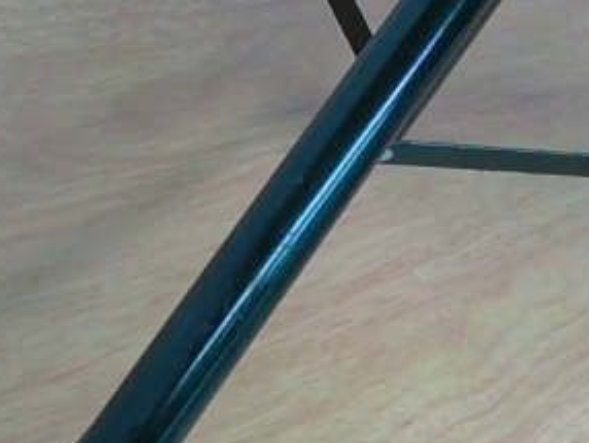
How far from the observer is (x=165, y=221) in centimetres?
25.3

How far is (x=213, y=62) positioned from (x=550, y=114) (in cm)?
14.5

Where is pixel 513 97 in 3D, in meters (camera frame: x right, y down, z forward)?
(0.093, -0.052, 0.333)

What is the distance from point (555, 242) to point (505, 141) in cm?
4.6

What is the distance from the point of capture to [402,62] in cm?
13.1

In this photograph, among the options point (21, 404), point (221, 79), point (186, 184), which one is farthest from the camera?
point (221, 79)

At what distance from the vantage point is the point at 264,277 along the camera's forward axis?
0.413 ft

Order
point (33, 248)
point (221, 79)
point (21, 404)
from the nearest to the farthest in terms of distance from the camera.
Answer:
point (21, 404), point (33, 248), point (221, 79)

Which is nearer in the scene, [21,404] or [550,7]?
[21,404]

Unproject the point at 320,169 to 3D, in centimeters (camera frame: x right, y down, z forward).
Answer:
(0.4, -0.8, 12.8)

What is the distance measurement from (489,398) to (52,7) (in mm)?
196

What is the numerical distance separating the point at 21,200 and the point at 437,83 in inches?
5.88

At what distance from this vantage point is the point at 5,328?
8.74 inches

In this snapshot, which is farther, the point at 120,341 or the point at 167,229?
the point at 167,229

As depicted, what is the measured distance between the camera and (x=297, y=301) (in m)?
0.25

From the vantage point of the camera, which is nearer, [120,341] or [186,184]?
[120,341]

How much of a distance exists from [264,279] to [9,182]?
143 millimetres

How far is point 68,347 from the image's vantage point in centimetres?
22.5

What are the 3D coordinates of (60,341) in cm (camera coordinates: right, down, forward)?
(-6.3, 3.2, 22.5)

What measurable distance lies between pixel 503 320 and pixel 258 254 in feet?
0.56

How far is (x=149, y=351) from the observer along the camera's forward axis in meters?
0.13

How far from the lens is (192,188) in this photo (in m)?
0.26

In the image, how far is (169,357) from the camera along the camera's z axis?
0.404ft
